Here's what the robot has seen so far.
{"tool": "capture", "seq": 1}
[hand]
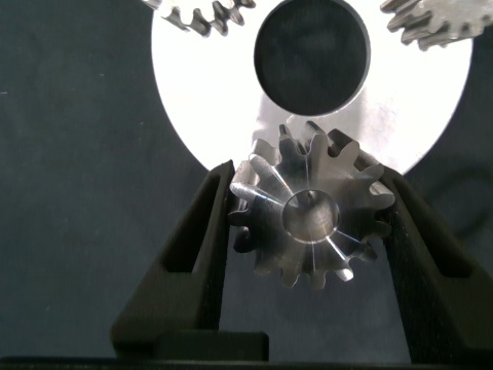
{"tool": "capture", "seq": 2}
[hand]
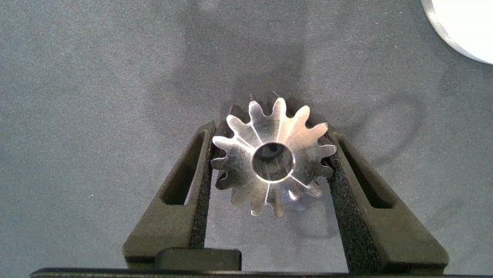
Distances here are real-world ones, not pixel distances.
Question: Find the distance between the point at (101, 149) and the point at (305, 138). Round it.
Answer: around 12 centimeters

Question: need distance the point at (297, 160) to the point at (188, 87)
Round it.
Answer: around 7 centimeters

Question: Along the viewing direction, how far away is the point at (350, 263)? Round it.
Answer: around 8 centimeters

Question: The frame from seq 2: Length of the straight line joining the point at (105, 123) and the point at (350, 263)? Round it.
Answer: around 14 centimeters

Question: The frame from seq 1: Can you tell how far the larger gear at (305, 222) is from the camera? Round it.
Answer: around 10 centimeters

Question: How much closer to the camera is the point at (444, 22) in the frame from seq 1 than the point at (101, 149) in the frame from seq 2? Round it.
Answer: 4 centimeters

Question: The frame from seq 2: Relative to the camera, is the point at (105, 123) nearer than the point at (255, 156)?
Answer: no

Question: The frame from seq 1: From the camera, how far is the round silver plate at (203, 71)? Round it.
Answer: around 15 centimeters

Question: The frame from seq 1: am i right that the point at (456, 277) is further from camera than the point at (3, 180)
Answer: no

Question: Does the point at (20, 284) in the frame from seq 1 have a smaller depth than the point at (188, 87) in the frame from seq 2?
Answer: no

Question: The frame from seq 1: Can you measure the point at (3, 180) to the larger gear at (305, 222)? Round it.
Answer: around 16 centimeters

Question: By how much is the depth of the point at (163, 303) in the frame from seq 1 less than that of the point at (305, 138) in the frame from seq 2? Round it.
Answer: 3 centimeters

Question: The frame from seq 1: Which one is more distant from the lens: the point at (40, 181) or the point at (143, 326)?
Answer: the point at (40, 181)

